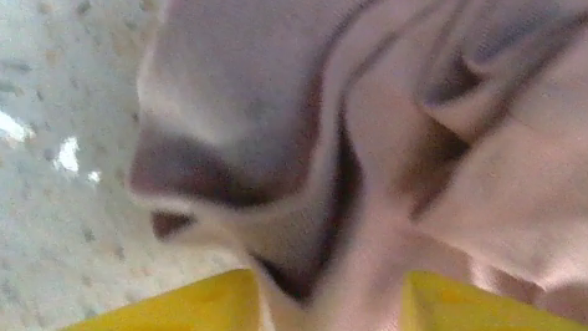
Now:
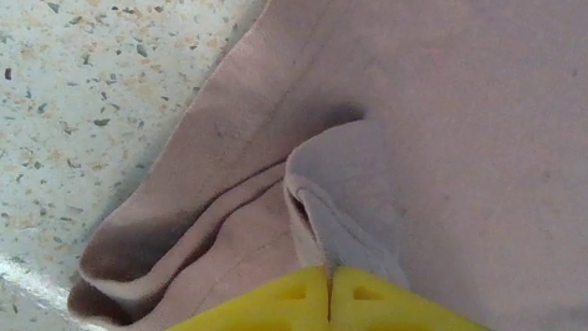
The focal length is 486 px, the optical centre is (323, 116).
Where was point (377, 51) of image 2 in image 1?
out of view
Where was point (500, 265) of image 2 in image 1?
out of view
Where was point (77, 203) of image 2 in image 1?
[13, 53]
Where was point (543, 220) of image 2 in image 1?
out of view
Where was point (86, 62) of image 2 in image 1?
out of view
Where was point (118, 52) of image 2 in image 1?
out of view
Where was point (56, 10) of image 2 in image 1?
out of view
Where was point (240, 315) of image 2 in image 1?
on the gripper
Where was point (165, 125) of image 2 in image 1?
out of view
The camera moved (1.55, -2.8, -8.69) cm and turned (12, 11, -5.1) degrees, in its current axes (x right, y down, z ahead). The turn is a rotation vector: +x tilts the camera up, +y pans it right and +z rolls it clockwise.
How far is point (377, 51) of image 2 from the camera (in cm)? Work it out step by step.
In image 1: out of view, so can't triangulate
Depth by eye ~ 18.3 cm
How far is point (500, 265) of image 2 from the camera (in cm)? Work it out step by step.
In image 1: out of view, so can't triangulate
Depth by eye ~ 24.2 cm
